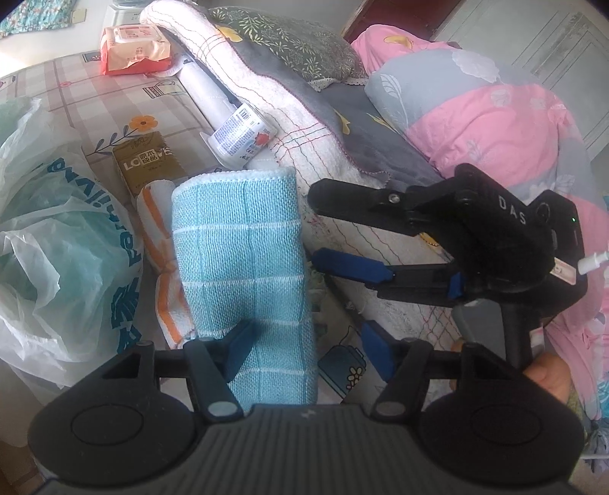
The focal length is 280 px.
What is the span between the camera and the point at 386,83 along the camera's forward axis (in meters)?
0.466

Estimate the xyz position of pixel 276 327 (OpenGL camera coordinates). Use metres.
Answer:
(-0.015, -0.034, -0.138)

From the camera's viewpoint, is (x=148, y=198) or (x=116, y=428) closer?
(x=116, y=428)

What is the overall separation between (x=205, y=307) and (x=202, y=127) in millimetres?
271

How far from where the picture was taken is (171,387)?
159mm

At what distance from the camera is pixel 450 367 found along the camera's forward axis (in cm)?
8.3

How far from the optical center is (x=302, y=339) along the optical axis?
0.453 ft

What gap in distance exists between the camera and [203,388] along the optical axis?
0.067 m

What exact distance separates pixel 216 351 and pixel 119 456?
0.191 ft

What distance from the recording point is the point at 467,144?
0.408 m

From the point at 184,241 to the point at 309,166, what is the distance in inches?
7.28

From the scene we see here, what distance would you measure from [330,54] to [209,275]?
639 millimetres

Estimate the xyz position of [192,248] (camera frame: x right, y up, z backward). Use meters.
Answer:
(-0.054, 0.005, -0.127)

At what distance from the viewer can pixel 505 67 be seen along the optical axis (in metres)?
0.367

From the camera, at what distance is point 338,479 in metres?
0.040

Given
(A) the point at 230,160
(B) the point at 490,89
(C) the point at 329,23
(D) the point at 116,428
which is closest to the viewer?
(D) the point at 116,428
